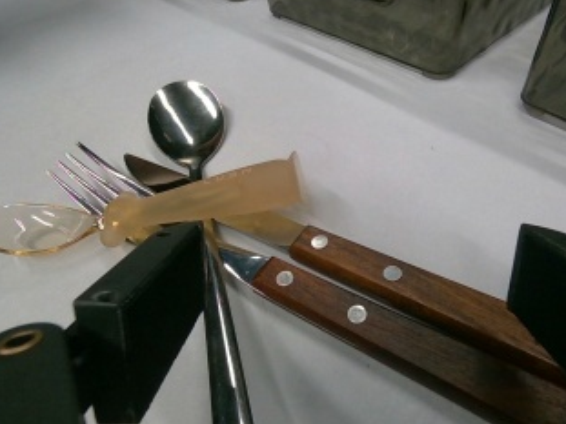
Checking: how far is the metal spoon at <186, 119> from my camera right now?
Options: 0.122 meters | 0.198 meters
0.198 meters
Which sits in front relative to the camera, the point at <421, 28> or the translucent amber plastic spoon at <151, 208>?
Options: the translucent amber plastic spoon at <151, 208> | the point at <421, 28>
the translucent amber plastic spoon at <151, 208>
Calculate the distance from the metal spoon at <186, 119> to the point at <404, 401>.
Options: 0.226 meters | 0.156 meters
0.156 meters
how far apart the point at <168, 64> and the fork at <102, 190>
Options: 0.480 meters | 0.052 meters | 0.110 meters | 0.229 meters
0.110 meters
Depth to the fork at <102, 190>, please.
Options: 0.188 meters | 0.089 meters | 0.394 meters
0.188 meters
What distance separates the point at <255, 182> from the camera?
Options: 0.145 meters | 0.102 meters
0.145 meters
